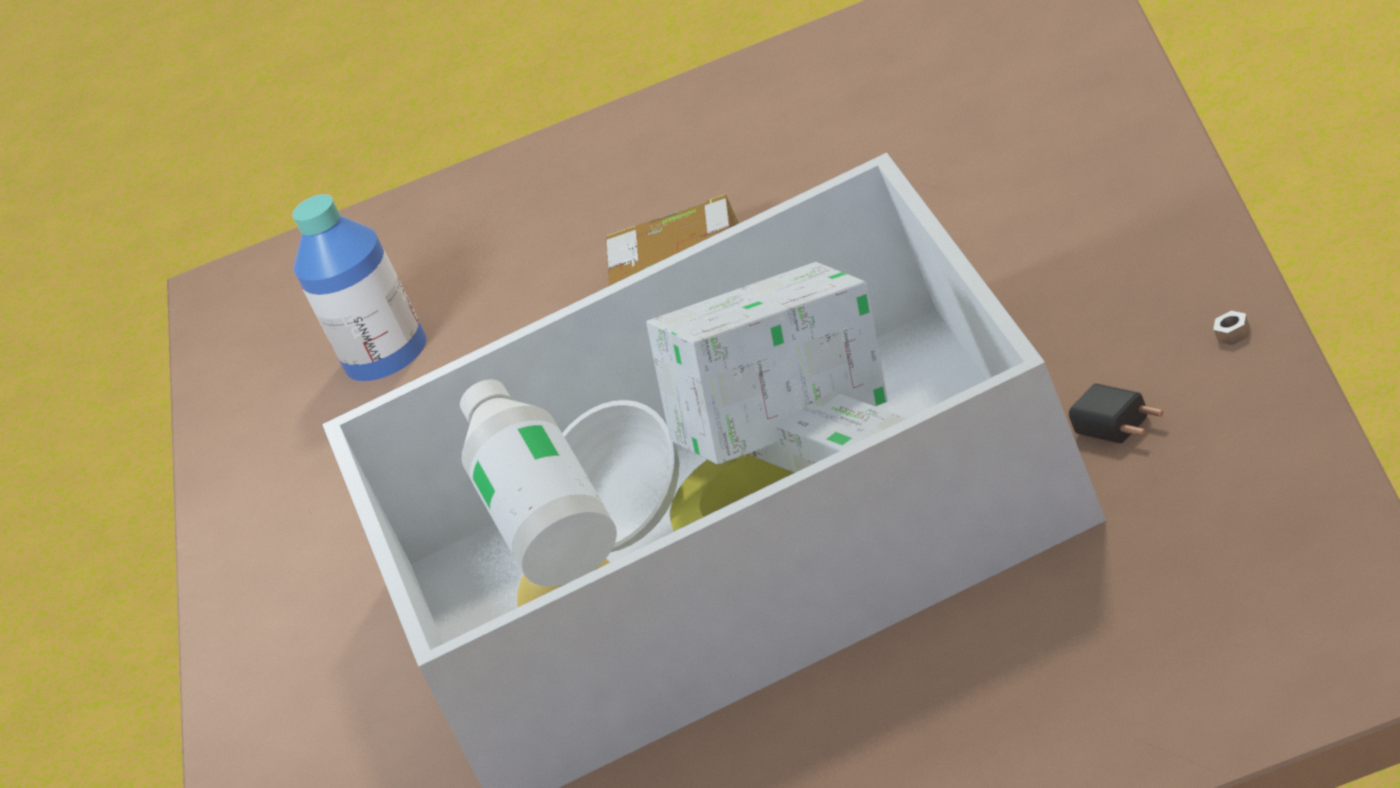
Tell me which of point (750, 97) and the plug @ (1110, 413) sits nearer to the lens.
the plug @ (1110, 413)
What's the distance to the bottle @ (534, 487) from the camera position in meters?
around 2.35 m
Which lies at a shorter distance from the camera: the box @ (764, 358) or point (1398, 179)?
the box @ (764, 358)
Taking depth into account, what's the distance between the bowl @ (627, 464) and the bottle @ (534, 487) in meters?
around 0.14 m
